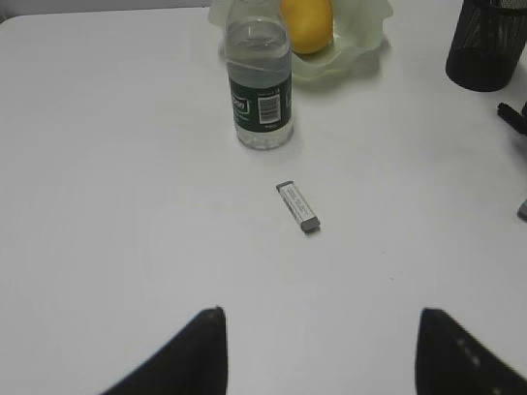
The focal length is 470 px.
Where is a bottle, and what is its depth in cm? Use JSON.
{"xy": [257, 34], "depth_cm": 40.1}
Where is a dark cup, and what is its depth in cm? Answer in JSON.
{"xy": [494, 28], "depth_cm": 49.3}
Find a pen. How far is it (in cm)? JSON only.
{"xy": [507, 113], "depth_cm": 51.7}
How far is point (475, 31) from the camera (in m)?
0.507
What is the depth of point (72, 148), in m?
0.480
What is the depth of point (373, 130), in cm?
50.6
